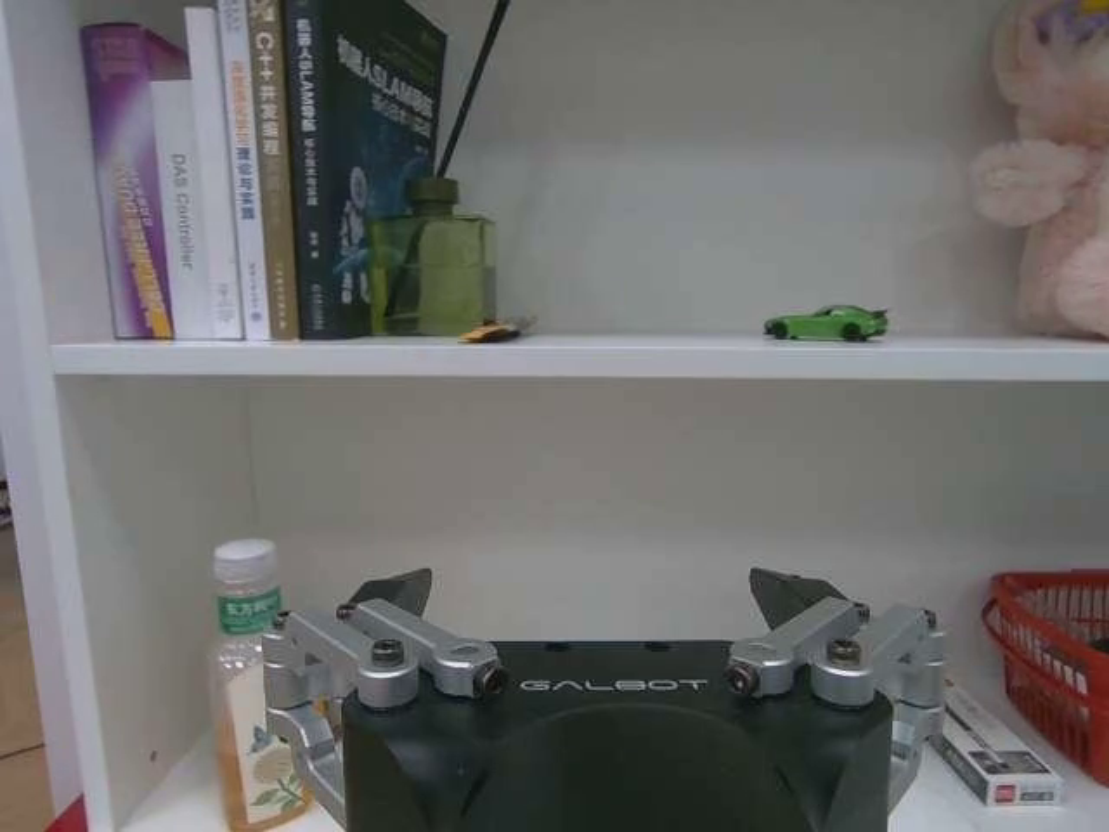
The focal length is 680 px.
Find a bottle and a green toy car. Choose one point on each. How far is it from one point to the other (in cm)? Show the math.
Bottle: pixel (252, 695), depth ~ 45.9 cm
Green toy car: pixel (827, 323), depth ~ 46.8 cm
Gap in the image plane ~ 46.8 cm
Depth gap = 46.8 - 45.9 = 0.9 cm
Total distance = sqrt(gap in the image plane**2 + depth gap**2) = sqrt(46.8**2 + 0.9**2) = 46.8 cm
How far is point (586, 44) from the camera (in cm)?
59.3
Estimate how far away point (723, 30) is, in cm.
58.7
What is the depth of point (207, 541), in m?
0.595
